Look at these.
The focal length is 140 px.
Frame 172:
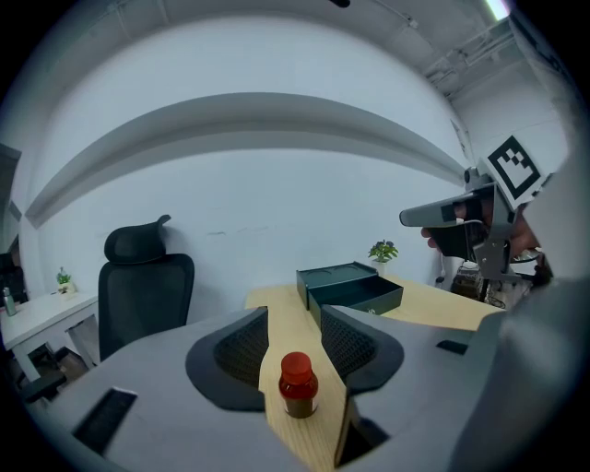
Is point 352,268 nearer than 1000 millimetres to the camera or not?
Yes
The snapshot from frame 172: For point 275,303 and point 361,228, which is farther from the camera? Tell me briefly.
The more distant is point 361,228.
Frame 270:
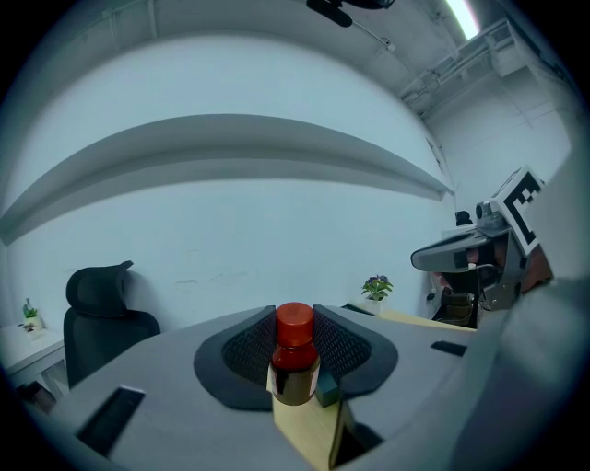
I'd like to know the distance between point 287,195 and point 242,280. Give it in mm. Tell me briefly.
Roughly 357 millimetres in a straight line.
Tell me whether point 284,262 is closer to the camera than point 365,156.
Yes
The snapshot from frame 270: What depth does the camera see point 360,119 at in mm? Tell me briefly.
Close to 562 millimetres.
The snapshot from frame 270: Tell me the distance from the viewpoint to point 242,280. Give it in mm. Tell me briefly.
Around 441 millimetres.
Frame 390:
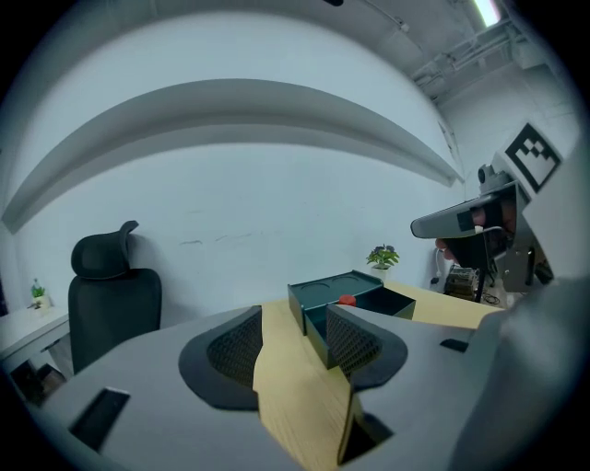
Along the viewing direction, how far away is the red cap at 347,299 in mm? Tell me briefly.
Depth: 233 millimetres.
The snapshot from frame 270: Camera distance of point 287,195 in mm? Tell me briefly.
Depth: 540 millimetres.
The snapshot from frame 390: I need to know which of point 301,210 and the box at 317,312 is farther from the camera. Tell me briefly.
Point 301,210 is further.
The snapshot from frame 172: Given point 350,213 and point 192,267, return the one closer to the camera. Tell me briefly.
It looks like point 192,267 is nearer.
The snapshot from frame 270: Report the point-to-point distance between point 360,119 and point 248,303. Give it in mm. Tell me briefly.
Somewhere around 993 millimetres.
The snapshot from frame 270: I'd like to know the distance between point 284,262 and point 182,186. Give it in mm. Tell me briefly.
Close to 466 millimetres.
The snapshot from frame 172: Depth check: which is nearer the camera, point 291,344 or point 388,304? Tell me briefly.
That would be point 291,344.
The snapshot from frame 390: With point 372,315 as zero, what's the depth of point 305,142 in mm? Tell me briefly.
441 millimetres behind.
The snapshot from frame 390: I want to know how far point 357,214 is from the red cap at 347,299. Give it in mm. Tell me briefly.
Straight line: 468 millimetres.
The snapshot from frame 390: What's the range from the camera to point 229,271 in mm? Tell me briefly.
The depth is 433 millimetres.
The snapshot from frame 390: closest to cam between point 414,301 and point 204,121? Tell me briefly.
Point 414,301 is closer.
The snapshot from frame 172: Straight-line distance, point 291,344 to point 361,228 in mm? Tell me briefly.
I'd say 597 millimetres.
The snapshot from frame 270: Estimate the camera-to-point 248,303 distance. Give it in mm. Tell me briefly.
Around 436 millimetres.
